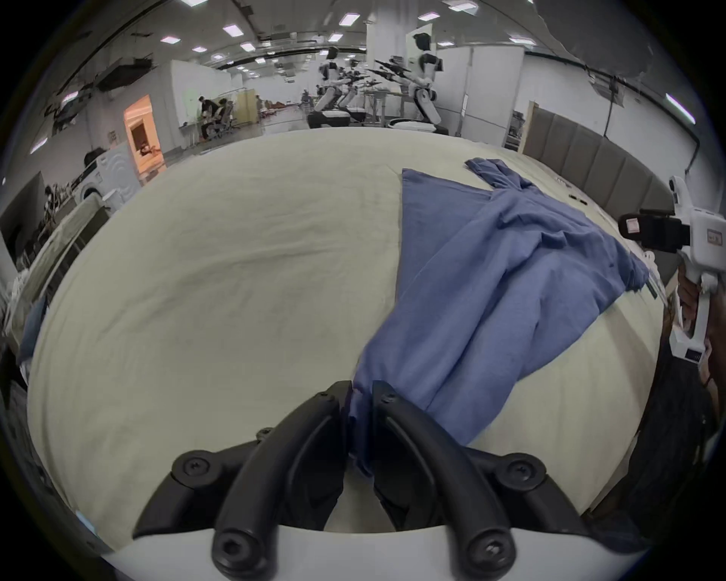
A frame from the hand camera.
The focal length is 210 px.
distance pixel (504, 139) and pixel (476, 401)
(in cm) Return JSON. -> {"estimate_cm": 319.2}
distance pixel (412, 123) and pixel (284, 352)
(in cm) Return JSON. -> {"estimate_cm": 276.3}
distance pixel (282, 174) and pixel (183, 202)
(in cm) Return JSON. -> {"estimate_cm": 20.2}
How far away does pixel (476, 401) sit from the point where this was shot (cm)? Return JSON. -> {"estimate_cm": 10.8}
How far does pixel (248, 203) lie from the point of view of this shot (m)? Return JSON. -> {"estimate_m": 0.257}
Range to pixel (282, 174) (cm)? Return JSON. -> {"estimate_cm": 32.7}
